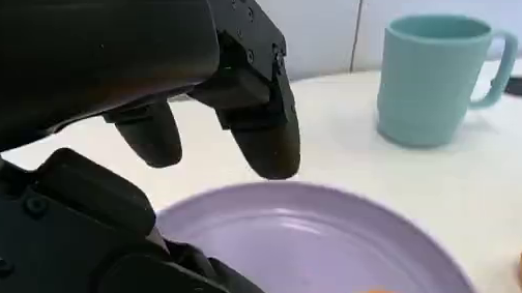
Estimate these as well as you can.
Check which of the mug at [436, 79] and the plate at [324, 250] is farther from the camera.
mug
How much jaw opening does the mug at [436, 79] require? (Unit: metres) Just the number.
0.108
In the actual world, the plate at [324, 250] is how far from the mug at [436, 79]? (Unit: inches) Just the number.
6.9
